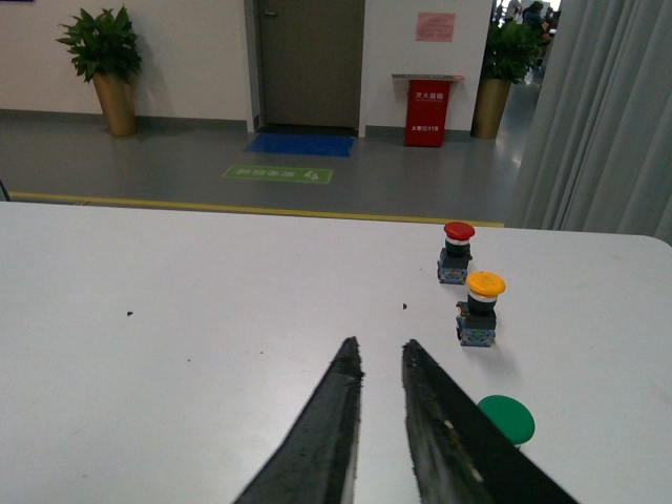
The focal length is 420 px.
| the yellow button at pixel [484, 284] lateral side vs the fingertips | right |
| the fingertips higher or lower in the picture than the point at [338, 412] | higher |
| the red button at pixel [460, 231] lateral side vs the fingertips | right |
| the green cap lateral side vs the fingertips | right |
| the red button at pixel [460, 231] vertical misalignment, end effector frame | 15 cm down |
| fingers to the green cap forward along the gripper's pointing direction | 11 cm |
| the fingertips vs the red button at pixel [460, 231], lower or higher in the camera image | lower |
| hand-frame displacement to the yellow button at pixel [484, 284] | 13 cm right, 15 cm down, 26 cm forward |
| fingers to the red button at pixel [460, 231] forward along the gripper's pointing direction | 37 cm |
